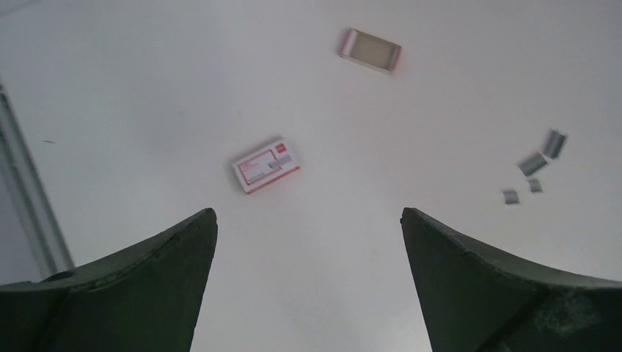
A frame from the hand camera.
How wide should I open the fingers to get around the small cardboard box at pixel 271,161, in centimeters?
4.2 centimeters
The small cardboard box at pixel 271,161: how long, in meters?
0.068 meters
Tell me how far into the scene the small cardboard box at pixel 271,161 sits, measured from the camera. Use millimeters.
363 millimeters
